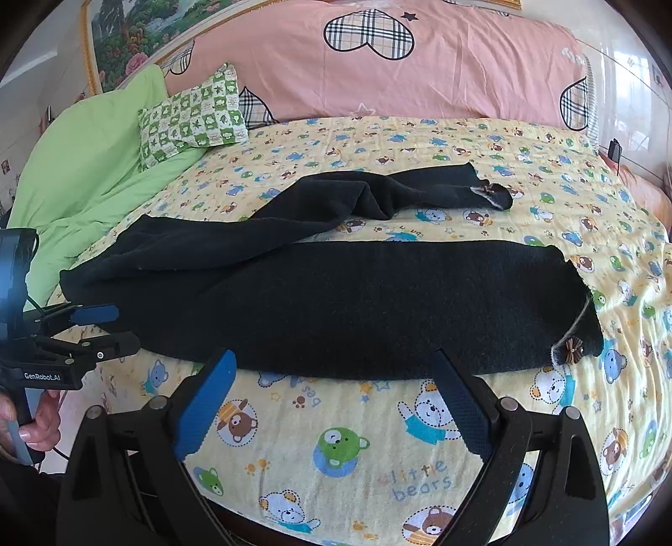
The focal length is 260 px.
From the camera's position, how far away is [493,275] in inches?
6.27

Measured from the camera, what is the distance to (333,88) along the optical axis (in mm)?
498

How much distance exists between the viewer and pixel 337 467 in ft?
0.340

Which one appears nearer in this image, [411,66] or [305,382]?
[305,382]

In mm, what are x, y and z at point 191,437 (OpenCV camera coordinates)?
(-46, 51, 63)

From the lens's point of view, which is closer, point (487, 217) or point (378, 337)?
point (378, 337)

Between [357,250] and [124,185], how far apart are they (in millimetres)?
684

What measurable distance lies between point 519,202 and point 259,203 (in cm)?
35.0

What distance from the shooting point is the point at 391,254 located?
0.646ft

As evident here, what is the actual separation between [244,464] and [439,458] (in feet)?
0.335

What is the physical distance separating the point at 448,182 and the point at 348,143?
257mm

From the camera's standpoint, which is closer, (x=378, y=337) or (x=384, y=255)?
(x=378, y=337)

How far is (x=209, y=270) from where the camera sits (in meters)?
0.245

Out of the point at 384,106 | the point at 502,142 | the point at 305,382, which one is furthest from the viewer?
the point at 384,106

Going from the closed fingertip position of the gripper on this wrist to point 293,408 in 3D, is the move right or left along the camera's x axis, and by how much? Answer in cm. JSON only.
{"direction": "left", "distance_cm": 2.4}

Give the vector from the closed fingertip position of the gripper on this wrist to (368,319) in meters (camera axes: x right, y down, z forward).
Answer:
(0.020, -0.012, 0.030)

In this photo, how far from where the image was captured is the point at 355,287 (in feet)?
0.592

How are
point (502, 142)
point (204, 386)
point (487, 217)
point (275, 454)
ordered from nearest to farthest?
point (204, 386) < point (275, 454) < point (487, 217) < point (502, 142)

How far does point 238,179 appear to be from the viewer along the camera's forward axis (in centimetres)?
43.5

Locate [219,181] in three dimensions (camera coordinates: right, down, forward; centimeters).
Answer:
(-22.6, -19.1, 44.8)

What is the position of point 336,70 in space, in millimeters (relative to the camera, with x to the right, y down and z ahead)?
(5, -491, 465)

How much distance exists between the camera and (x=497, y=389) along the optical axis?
11.0cm

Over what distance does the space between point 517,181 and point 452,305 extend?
0.275m

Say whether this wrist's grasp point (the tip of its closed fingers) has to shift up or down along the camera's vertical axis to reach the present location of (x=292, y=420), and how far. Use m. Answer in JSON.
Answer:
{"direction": "down", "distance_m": 0.041}

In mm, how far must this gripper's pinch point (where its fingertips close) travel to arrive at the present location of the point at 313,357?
26

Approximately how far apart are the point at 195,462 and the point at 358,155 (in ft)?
1.485

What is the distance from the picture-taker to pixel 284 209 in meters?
0.271
